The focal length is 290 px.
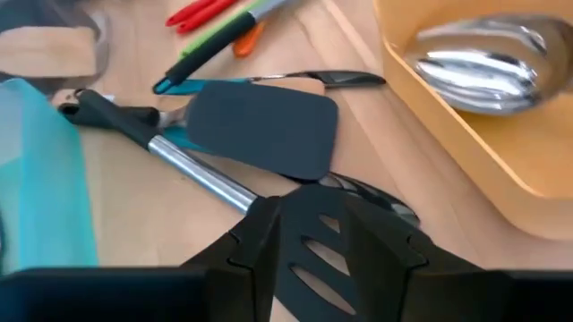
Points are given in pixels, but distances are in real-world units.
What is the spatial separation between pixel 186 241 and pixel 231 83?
13.4 centimetres

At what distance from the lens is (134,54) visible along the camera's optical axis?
1.164ft

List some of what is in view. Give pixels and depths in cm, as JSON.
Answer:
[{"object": "steel scoop", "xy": [484, 62], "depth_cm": 20.0}, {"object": "black slotted turner", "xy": [308, 255], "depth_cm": 18.7}]

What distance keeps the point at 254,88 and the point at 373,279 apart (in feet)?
0.658

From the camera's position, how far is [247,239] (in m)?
0.071

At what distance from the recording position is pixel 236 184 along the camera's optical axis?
227 mm

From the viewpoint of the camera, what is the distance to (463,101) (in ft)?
0.668

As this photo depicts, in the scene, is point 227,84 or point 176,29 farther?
point 176,29

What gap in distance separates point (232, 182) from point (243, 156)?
2.2cm

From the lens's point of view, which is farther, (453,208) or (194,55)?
(194,55)

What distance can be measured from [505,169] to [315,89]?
0.155 metres

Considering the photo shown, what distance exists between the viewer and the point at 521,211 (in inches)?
6.48

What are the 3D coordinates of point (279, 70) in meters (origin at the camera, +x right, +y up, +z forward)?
(-0.006, 0.088, 0.290)

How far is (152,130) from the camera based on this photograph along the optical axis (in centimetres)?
25.3

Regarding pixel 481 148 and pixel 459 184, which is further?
pixel 459 184

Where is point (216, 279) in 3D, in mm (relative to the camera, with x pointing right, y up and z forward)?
(-9, -16, 39)

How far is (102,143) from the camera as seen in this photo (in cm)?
29.3

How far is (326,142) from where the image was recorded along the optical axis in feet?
0.757
